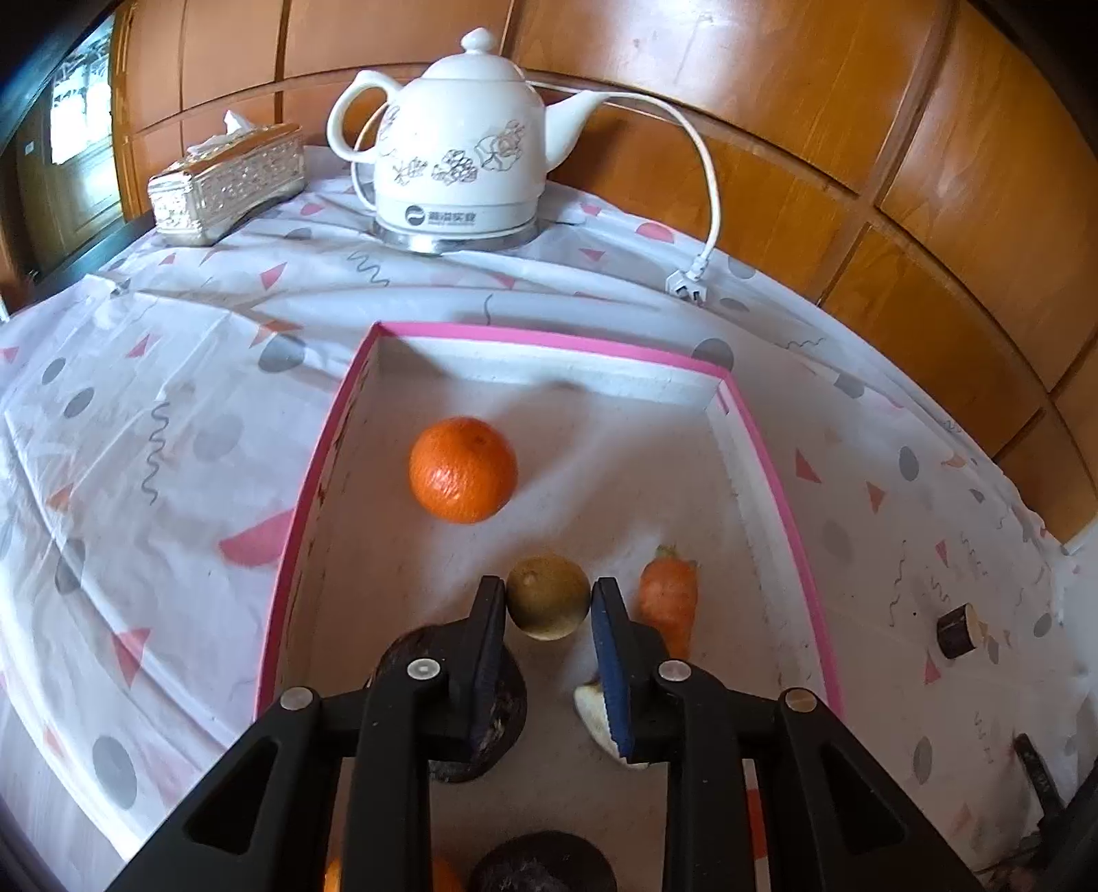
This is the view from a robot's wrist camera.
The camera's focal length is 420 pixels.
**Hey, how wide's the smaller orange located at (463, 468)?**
3.8 centimeters

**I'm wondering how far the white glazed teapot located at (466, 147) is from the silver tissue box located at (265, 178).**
27.6 centimeters

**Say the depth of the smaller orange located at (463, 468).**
13.7 centimeters

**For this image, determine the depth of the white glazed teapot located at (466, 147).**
22.8 centimeters

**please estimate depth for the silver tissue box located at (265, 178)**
29.5 centimeters

